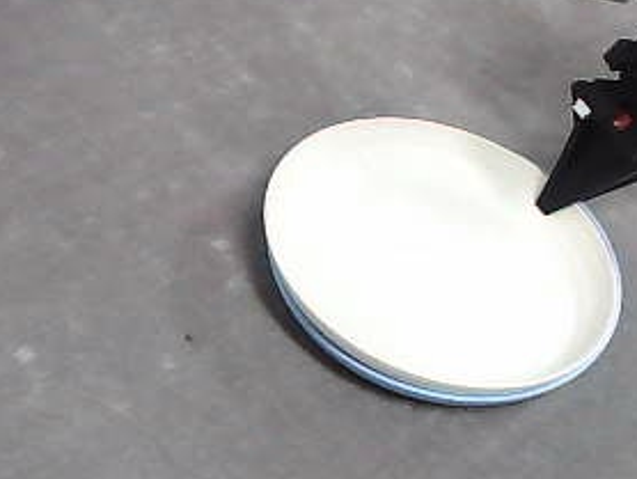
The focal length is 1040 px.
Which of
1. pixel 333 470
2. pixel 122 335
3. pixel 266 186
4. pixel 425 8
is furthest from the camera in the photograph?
pixel 425 8

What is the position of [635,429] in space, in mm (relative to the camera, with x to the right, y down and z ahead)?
(169, 101, 540)

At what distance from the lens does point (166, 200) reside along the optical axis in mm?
604

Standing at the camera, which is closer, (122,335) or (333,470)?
(333,470)

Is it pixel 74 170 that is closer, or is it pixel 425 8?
pixel 74 170

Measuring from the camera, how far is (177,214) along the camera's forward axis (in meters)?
0.599

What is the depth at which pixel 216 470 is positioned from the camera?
48.7 centimetres

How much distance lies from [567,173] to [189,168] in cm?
22.2

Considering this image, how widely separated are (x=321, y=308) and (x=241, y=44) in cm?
24.5

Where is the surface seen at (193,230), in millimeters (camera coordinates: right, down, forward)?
(-70, -5, 592)

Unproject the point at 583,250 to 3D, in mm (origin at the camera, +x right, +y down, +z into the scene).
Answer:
(153, 6, 596)

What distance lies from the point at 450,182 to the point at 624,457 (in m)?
0.196

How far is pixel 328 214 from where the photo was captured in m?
0.593

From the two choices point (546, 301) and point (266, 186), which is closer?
point (546, 301)

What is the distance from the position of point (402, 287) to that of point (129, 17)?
0.940 ft

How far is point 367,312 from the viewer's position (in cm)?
55.0

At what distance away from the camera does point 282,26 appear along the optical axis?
738 millimetres

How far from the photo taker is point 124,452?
1.598 feet

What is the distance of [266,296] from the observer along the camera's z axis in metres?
0.565

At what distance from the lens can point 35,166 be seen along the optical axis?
609 millimetres

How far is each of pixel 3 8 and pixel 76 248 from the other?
0.217 metres

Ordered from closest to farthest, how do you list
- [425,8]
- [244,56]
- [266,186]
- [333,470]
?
[333,470], [266,186], [244,56], [425,8]

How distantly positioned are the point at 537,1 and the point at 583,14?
1.45 inches
